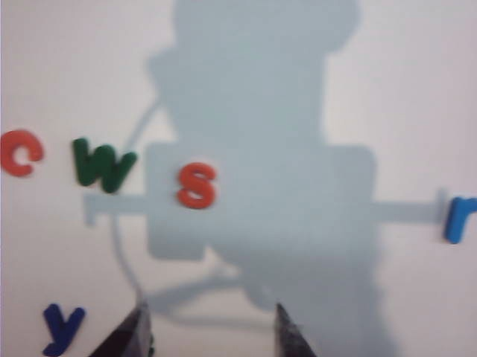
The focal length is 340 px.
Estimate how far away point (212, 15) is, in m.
0.16
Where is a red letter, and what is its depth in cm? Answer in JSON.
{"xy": [194, 184], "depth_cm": 17.5}
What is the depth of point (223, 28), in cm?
16.2
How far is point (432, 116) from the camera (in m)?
0.17
